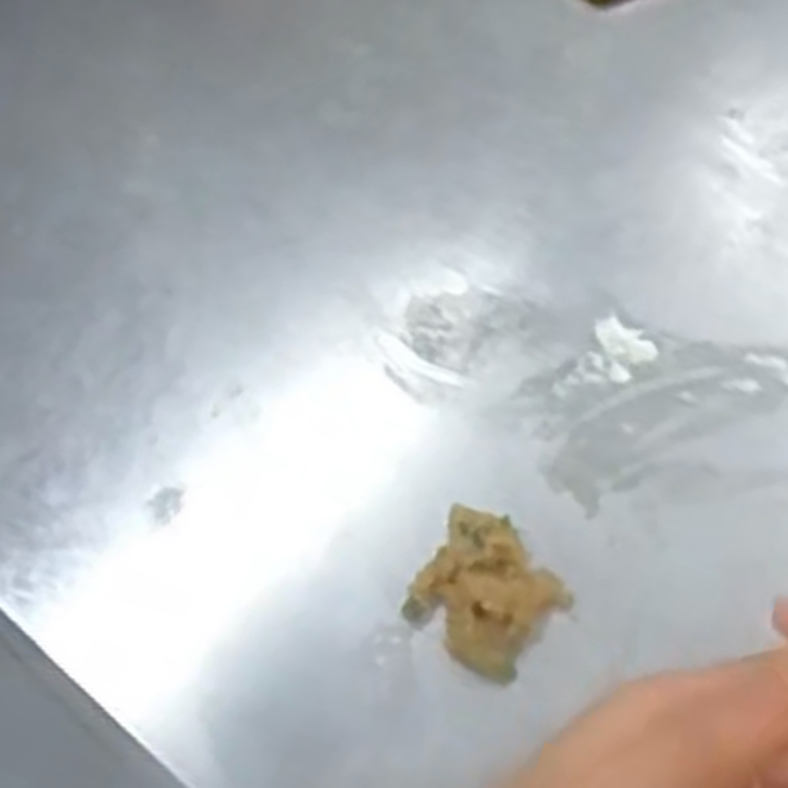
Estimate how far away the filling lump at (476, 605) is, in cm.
42.0
